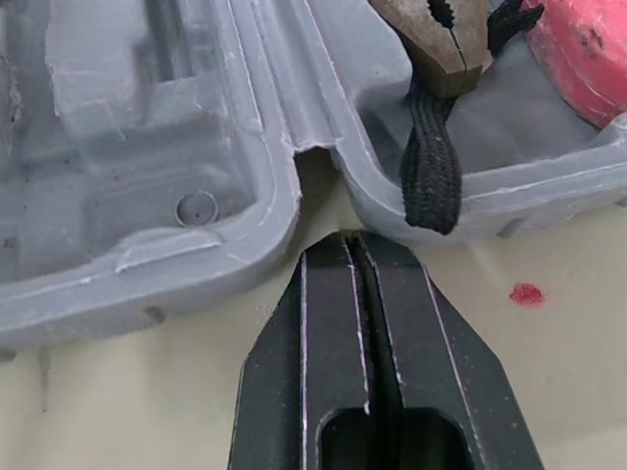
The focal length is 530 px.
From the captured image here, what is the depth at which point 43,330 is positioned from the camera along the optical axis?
0.08 metres

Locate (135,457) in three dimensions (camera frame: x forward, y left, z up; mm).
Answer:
(87, 30, -37)

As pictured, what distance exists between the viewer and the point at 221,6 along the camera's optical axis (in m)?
0.11

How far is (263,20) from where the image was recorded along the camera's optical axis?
10.6 cm

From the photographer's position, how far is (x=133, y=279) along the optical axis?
7.8 centimetres

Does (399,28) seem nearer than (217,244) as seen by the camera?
No

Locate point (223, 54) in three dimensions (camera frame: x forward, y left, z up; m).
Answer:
(0.100, 0.018, 0.035)

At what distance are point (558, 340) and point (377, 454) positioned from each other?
48mm

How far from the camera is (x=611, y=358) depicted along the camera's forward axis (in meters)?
0.09

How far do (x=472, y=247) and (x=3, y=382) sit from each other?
89 millimetres

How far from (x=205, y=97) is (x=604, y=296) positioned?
0.09 metres

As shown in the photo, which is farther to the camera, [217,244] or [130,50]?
[130,50]

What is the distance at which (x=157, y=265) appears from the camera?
0.08 m

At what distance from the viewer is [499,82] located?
11.5 centimetres

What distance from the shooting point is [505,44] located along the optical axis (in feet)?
0.39

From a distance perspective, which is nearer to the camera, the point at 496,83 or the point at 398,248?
the point at 398,248

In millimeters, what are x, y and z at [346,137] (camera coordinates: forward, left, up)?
(92, -6, 17)

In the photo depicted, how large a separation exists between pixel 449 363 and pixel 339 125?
47mm

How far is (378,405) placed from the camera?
0.06 meters

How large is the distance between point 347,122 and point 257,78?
0.77 inches

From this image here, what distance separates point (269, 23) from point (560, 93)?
63mm
